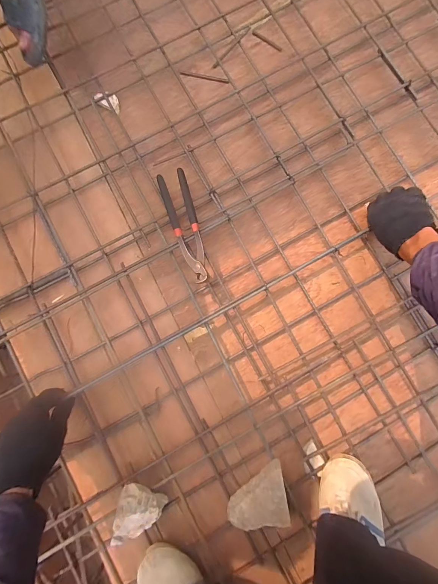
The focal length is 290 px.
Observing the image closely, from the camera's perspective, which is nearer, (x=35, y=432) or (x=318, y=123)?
(x=35, y=432)

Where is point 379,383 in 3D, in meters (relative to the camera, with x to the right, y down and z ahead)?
(0.294, 0.163, 0.534)

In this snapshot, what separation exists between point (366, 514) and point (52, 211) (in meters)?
0.767

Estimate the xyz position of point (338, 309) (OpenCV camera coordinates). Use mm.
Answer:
(232, 31, 556)

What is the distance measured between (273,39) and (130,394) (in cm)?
79.6

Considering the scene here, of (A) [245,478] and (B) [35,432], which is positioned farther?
(A) [245,478]

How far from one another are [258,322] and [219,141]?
0.378m

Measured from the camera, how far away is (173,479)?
1.752 ft

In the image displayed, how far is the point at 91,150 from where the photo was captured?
59.7 centimetres

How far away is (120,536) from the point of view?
50.4 cm

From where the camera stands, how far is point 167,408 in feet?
1.801

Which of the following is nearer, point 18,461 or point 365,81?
point 18,461

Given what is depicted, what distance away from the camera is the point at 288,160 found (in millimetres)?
565

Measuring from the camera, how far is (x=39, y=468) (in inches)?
17.58

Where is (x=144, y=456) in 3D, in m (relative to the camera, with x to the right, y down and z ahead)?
(-0.131, 0.289, 0.559)

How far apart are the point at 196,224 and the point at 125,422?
0.377 m

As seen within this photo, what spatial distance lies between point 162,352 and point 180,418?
12.3 cm

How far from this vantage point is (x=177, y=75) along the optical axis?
23.01 inches

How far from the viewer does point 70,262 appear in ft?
1.803

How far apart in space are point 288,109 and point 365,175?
215mm

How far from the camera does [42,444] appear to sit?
455 mm
